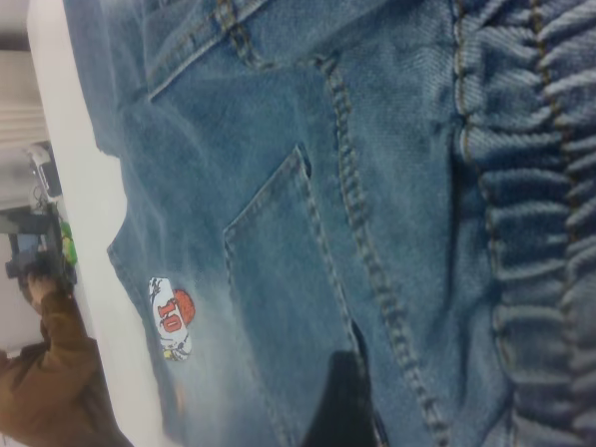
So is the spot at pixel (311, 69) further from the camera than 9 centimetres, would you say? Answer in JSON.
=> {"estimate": true}
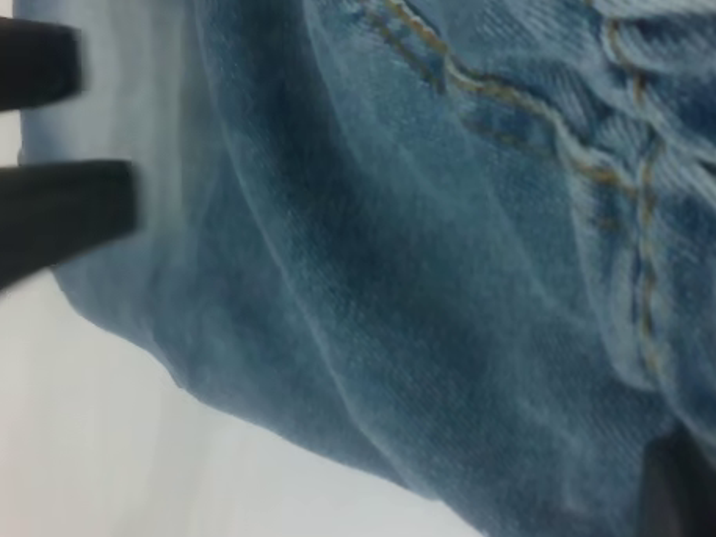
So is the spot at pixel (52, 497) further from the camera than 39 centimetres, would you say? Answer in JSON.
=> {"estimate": true}
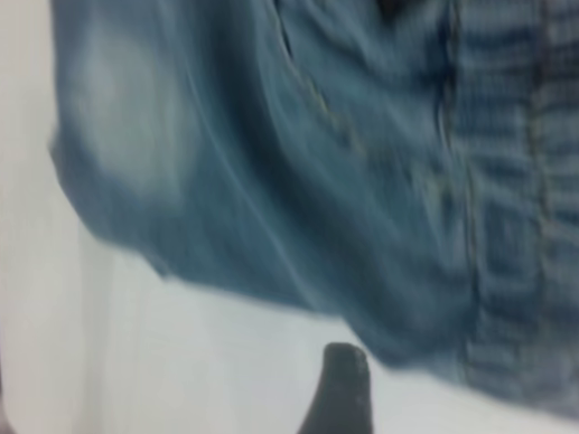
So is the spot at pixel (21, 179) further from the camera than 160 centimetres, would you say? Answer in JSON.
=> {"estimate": false}
